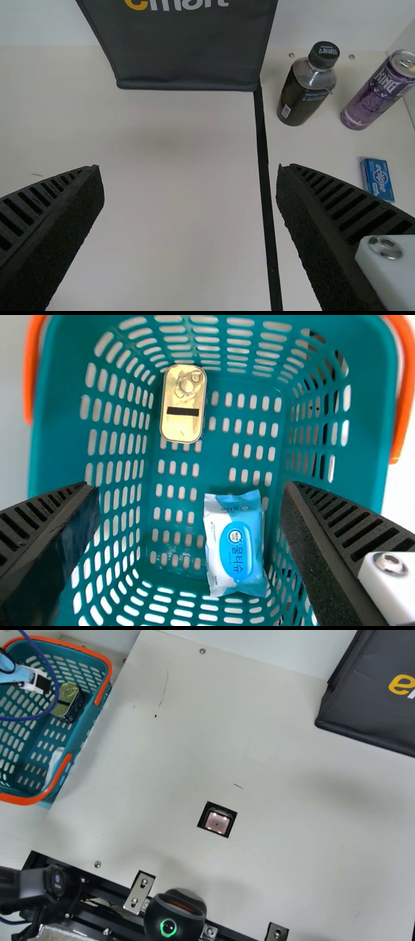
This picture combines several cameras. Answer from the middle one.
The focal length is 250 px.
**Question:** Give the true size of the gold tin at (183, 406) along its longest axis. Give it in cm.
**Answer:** 10.2 cm.

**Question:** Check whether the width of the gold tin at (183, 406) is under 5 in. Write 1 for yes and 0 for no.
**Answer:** 1

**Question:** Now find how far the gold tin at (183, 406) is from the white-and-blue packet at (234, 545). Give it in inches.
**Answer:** 7.7 in.

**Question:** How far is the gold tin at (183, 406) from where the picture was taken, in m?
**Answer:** 0.332 m.

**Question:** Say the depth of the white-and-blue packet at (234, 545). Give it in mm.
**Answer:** 334 mm.

